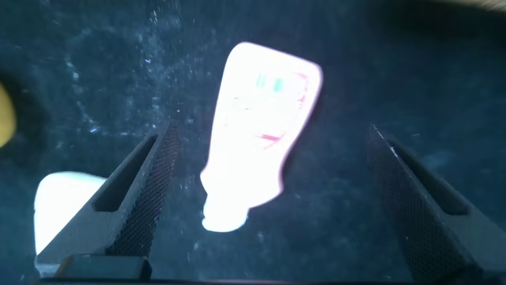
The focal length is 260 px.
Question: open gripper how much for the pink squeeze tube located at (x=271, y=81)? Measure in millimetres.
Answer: 45 millimetres.

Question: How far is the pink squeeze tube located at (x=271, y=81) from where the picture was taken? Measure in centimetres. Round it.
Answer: 14 centimetres.

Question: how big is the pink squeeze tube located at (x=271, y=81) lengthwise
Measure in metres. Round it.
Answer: 0.12 metres.

